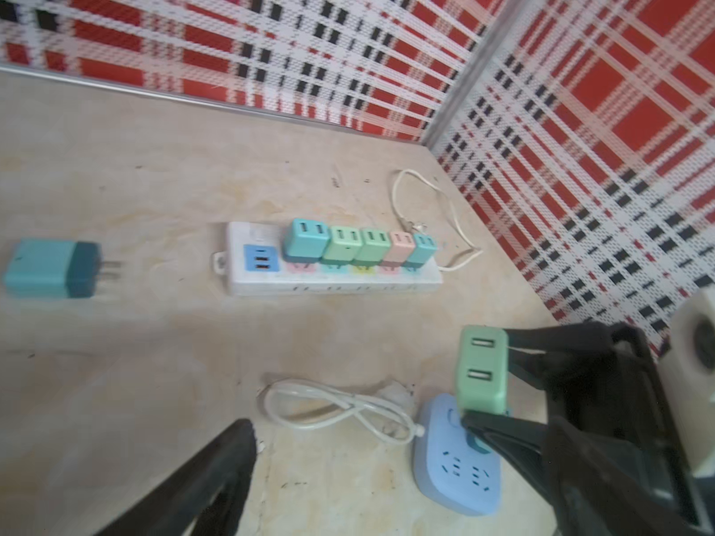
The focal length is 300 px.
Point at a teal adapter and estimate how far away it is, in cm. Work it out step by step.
Location: (54, 269)
Edges: (59, 297), (60, 240)
Apparent span = sqrt((60 - 59)^2 + (297 - 240)^2) = 57 px
Real span ≈ 4.4 cm
Distance from the camera = focal length * real span / apparent span = 300 * 4.4 / 57 = 23.2 cm
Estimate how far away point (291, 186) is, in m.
0.465
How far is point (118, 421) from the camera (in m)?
0.224
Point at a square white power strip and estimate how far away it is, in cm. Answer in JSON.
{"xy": [268, 276], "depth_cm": 32.4}
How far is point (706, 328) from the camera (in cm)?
11.5
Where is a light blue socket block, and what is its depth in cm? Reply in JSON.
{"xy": [456, 473], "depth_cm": 30.9}
